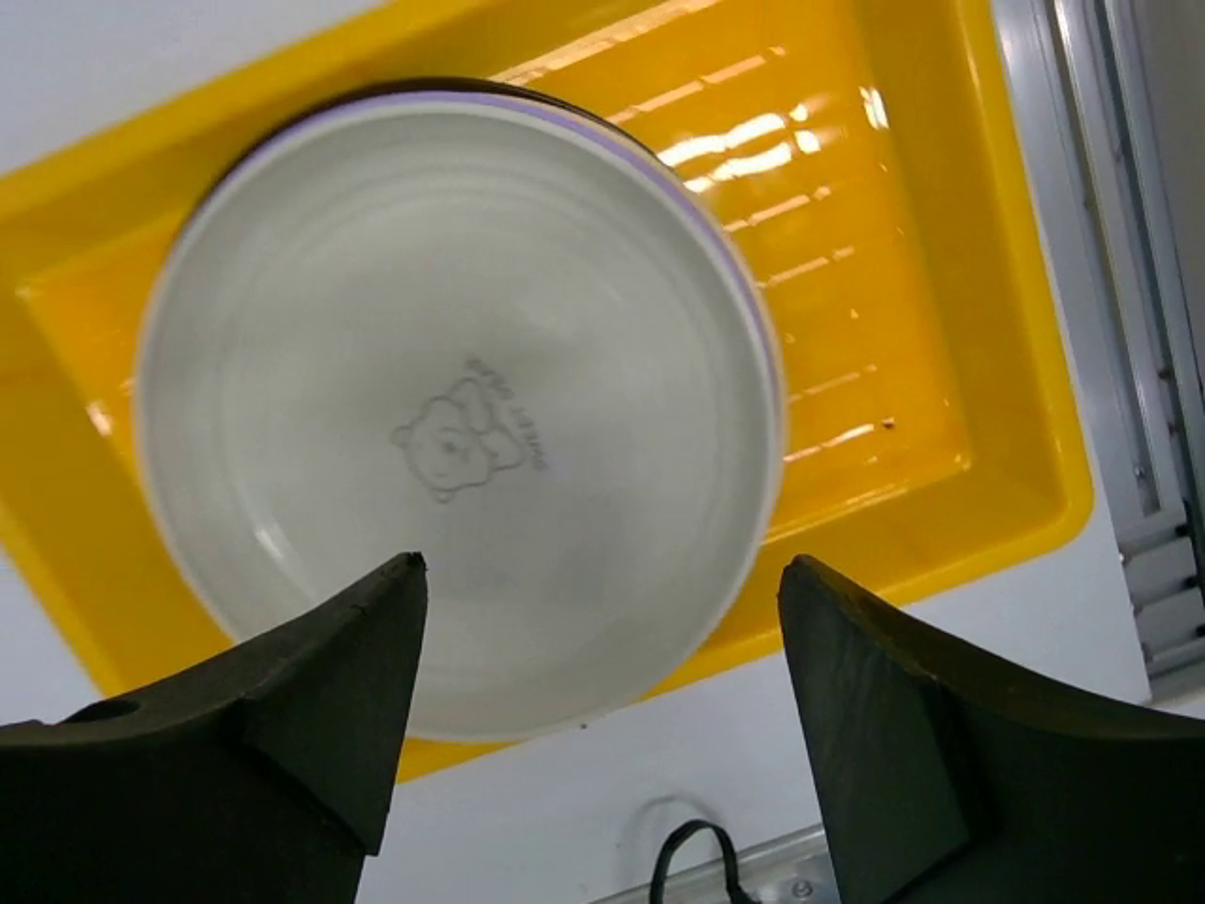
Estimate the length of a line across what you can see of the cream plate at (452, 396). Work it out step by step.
Real size ≈ 19.2 cm
Edge pixels: (173, 249), (752, 560)
Apparent size = sqrt((752 - 173)^2 + (560 - 249)^2) = 657 px
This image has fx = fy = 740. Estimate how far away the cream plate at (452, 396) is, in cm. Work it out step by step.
Distance = focal length * real size / apparent size = 740 * 19.2 / 657 = 21.6 cm
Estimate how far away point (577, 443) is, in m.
0.234
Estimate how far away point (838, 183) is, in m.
0.288
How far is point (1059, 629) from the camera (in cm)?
34.6
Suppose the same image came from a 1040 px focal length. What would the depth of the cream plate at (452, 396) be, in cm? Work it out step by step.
Distance = focal length * real size / apparent size = 1040 * 19.2 / 657 = 30.4 cm
